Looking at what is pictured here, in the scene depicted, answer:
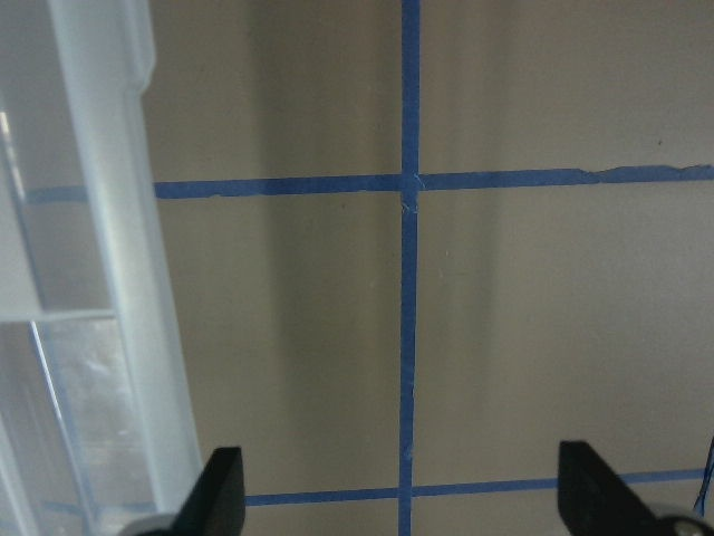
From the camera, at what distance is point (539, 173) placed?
31.2 centimetres

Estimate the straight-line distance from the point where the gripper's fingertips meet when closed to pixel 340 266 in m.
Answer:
0.179

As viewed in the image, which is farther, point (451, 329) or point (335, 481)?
point (335, 481)

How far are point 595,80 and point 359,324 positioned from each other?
0.202m

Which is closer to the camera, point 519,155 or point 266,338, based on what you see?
point 519,155

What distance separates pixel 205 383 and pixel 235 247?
102 millimetres

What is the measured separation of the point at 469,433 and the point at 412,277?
0.134 m

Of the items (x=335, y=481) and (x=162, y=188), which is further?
(x=335, y=481)

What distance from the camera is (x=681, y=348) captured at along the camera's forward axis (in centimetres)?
36.3

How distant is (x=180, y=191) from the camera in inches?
12.05

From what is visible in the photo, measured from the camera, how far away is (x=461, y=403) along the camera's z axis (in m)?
0.371

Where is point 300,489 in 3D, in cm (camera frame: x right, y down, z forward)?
(-4.5, 16.8, 39.4)

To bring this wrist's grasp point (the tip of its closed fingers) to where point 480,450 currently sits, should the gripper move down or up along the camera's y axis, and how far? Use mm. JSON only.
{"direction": "down", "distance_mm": 79}

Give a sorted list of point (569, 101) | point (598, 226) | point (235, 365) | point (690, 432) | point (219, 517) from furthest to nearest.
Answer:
1. point (690, 432)
2. point (235, 365)
3. point (598, 226)
4. point (569, 101)
5. point (219, 517)

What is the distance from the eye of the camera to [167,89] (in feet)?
0.935

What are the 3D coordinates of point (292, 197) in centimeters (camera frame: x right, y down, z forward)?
(-4.0, -4.2, 31.0)

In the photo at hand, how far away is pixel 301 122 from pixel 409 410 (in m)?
0.211

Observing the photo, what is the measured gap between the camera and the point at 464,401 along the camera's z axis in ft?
1.215

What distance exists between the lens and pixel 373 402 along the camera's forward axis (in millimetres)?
367

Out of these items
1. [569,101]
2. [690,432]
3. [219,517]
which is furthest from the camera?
[690,432]

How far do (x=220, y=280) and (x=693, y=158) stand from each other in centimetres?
30.0

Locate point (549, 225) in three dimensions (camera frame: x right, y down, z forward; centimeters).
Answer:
(11.9, -2.7, 32.4)

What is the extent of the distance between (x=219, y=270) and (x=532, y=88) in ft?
0.705

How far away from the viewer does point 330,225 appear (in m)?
0.318

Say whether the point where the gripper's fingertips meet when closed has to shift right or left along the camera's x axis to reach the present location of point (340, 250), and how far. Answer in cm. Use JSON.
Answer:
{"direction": "left", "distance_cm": 2.3}

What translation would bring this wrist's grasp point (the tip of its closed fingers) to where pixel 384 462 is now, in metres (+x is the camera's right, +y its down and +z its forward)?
(0.007, 0.088, 0.228)

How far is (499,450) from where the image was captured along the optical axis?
1.273 ft
